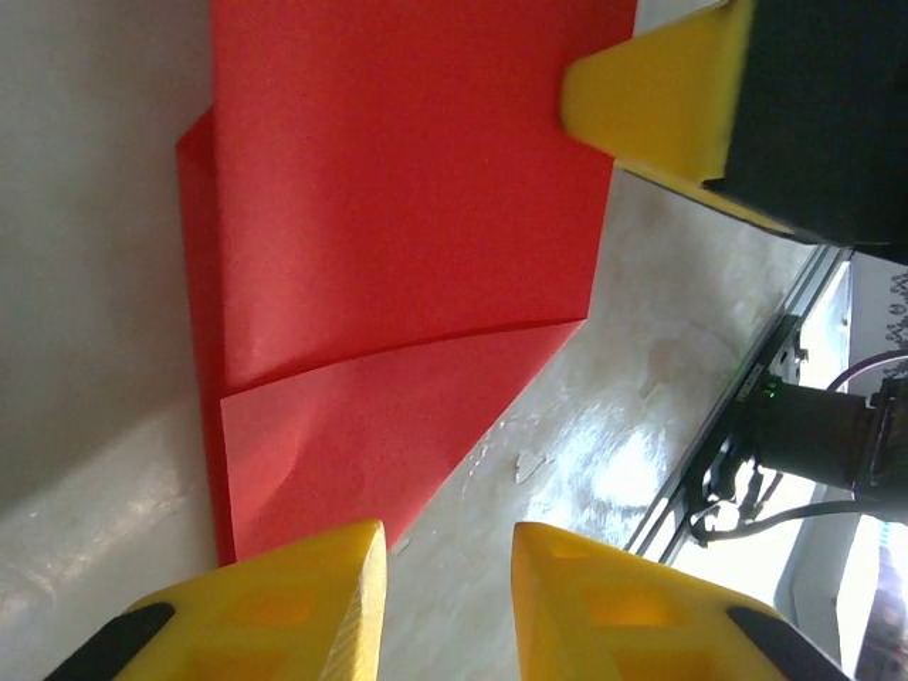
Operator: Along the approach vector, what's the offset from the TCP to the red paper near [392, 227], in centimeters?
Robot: 5.7 centimeters
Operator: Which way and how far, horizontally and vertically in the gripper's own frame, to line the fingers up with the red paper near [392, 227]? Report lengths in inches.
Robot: 0.5 inches to the left, 1.6 inches up
